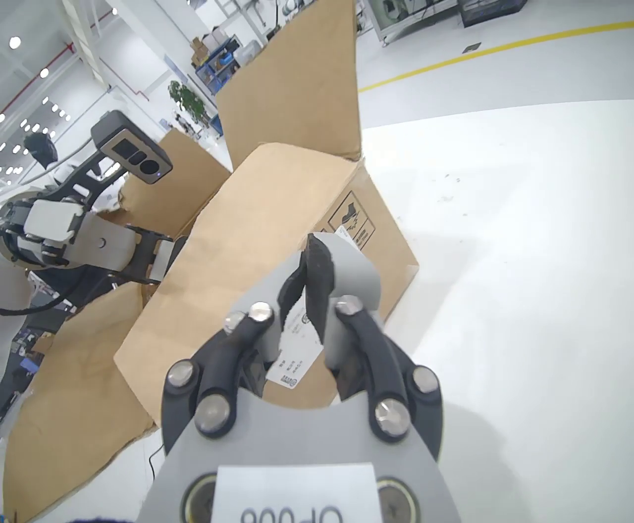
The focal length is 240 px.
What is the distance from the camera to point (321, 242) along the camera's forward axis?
4.37 inches

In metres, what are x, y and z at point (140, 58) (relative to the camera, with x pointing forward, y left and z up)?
(5.229, 3.897, 4.605)

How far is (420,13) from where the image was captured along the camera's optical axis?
93.21 inches

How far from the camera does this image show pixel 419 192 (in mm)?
345

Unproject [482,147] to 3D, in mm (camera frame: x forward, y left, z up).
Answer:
(318, -247, 149)

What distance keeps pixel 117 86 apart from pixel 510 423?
8.10 m

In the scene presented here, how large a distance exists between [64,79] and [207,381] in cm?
864.1

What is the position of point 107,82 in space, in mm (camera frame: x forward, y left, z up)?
(5265, 4707, 4061)

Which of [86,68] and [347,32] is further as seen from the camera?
[86,68]

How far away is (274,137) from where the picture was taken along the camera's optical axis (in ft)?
0.93

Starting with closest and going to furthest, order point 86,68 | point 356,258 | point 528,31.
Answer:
point 356,258
point 528,31
point 86,68

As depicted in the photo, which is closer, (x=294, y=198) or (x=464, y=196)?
(x=294, y=198)

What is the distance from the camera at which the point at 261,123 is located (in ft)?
0.96

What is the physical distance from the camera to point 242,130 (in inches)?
13.30

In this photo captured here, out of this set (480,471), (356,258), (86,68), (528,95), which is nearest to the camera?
(356,258)

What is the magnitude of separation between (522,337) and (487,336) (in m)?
0.03

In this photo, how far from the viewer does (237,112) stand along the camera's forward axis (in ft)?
1.10

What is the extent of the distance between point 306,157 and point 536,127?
0.32 m

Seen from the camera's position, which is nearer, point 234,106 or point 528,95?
point 234,106

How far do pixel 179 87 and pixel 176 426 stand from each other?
662.7 centimetres

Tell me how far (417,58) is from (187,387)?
297.8 cm

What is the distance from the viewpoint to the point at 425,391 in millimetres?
64

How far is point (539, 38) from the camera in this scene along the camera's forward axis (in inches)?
49.83
